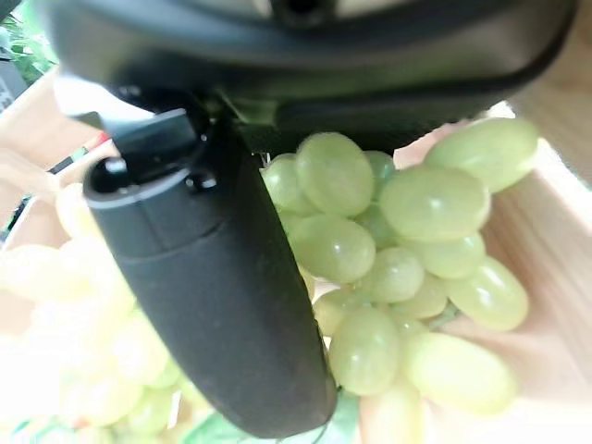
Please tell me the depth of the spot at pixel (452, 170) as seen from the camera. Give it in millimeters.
About 77 mm.

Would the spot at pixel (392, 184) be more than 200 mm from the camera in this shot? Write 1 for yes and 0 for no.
0

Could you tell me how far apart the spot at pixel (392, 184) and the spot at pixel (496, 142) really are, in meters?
~0.028 m

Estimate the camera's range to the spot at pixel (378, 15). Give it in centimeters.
4.1 cm.

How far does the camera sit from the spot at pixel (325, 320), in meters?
About 0.090 m from the camera.

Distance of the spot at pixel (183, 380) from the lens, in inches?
The camera is 4.5 in from the spot at pixel (183, 380).

